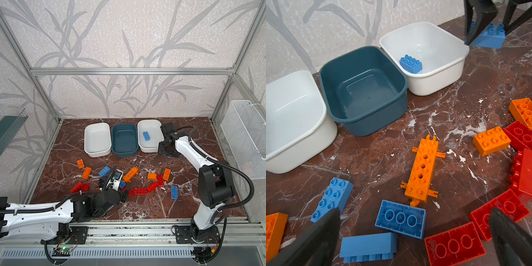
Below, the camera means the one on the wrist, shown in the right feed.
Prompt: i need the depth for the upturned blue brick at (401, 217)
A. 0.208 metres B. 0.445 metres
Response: A. 0.208 metres

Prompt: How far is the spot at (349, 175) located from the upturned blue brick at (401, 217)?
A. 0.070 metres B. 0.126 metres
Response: B. 0.126 metres

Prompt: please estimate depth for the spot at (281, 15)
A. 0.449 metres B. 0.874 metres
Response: A. 0.449 metres

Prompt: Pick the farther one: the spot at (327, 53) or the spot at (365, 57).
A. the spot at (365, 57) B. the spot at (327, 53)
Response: B. the spot at (327, 53)

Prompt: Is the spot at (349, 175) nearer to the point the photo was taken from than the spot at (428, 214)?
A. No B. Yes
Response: A. No

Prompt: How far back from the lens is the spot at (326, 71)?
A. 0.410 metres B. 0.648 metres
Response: A. 0.410 metres

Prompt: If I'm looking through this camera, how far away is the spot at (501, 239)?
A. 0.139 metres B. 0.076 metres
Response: B. 0.076 metres

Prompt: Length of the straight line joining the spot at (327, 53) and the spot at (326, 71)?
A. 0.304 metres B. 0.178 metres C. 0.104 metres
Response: B. 0.178 metres

